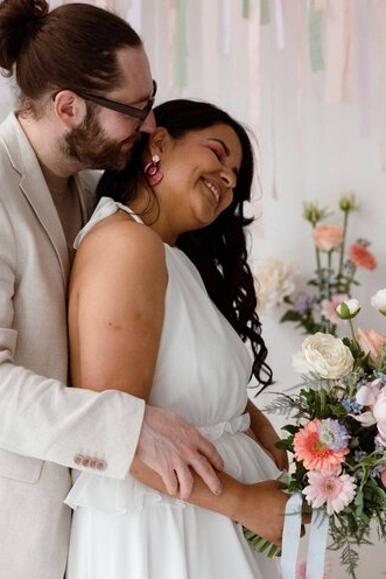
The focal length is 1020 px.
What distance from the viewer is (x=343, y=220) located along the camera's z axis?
3313mm

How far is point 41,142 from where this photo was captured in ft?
6.16

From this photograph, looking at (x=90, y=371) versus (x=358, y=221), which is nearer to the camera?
(x=90, y=371)

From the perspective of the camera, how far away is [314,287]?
10.8 feet

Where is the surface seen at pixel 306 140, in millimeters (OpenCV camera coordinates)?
(370, -487, 3336)

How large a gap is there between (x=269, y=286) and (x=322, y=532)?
1.54m

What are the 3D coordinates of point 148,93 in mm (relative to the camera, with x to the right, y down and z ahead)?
(-83, -365, 1904)

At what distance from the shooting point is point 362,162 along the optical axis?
3.31 m

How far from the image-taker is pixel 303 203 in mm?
3301

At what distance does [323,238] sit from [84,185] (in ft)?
3.98

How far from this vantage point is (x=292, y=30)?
334 cm

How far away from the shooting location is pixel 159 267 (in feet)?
5.73

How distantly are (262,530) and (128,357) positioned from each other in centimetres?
38

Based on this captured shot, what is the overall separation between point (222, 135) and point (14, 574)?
900 mm

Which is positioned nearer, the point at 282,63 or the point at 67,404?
the point at 67,404

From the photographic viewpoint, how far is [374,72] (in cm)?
331

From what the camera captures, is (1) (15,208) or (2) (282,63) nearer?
(1) (15,208)

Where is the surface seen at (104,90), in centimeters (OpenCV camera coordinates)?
(-16, -36, 185)

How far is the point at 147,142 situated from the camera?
6.50 feet

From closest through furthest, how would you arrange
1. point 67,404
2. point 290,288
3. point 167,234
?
point 67,404
point 167,234
point 290,288

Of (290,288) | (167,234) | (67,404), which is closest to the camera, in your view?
(67,404)

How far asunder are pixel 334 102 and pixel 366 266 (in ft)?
1.85

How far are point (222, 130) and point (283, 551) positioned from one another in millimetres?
809
